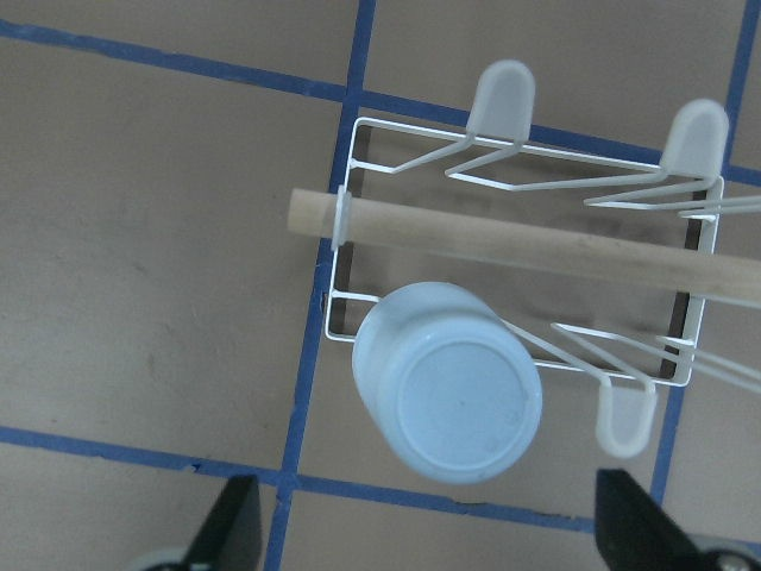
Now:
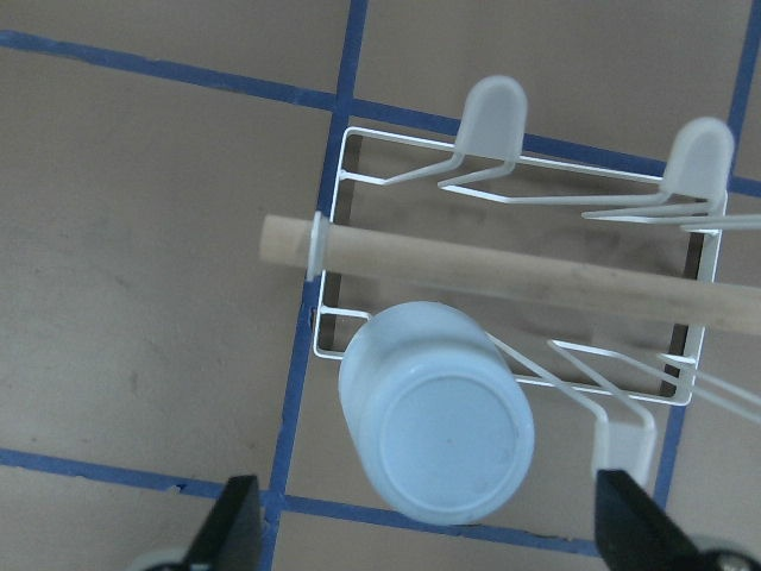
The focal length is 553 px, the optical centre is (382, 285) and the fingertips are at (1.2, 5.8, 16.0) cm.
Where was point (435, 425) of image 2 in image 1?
[449, 387]
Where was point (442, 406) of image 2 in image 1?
[456, 370]
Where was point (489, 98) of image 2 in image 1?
[500, 80]
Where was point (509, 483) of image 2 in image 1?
[519, 443]
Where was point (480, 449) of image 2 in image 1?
[492, 410]
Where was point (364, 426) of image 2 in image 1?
[382, 391]
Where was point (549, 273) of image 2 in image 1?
[558, 241]
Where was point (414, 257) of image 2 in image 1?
[432, 226]
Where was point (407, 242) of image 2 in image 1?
[425, 213]
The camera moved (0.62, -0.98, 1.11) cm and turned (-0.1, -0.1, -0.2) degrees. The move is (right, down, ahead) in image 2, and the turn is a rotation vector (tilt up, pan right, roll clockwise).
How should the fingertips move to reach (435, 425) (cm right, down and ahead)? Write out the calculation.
In image 1: (449, 387)
Lens distortion: small
Without the rotation = (449, 387) rotated by (0.1, 0.1, 0.2) degrees = (450, 386)
Parallax in y = 386 - 425 = -39 px
Pixels from centre = 386 - 285 = 101 px
Depth = (focal length · move down - pixels from centre · move ahead) / parallax = (553 · (-0.98) - 101 · 1.11) / (-39) = (-541.94 - 112.11) / (-39) = -654.05 / (-39) = 16.8 cm
Right of the camera = (x - centre x) · depth / focal length = (435 - 382) · 16.8 / 553 = 1.6 cm
Down from the camera = (y - centre y) · depth / focal length = (425 - 285) · 16.8 / 553 = 4.3 cm
From the fingertips = (right, down, depth) - fingertips = (1.6, 4.3, 16.8) - (1.2, 5.8, 16.0) = (0.4, -1.5, 0.8) cm
Is that point where the fingertips would close? maybe
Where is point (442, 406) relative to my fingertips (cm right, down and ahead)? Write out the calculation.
In image 1: (456, 370)
Lens distortion: small
Without the rotation = (456, 370) rotated by (0.1, 0.1, 0.2) degrees = (457, 369)
Parallax in y = 369 - 406 = -37 px
Pixels from centre = 369 - 285 = 84 px
Depth = (focal length · move down - pixels from centre · move ahead) / parallax = (553 · (-0.98) - 84 · 1.11) / (-37) = (-541.94 - 93.24) / (-37) = -635.18 / (-37) = 17.2 cm
Right of the camera = (x - centre x) · depth / focal length = (442 - 382) · 17.2 / 553 = 1.9 cm
Down from the camera = (y - centre y) · depth / focal length = (406 - 285) · 17.2 / 553 = 3.8 cm
From the fingertips = (right, down, depth) - fingertips = (1.9, 3.8, 17.2) - (1.2, 5.8, 16.0) = (0.7, -2.0, 1.2) cm
Is that point where the fingertips would close? no
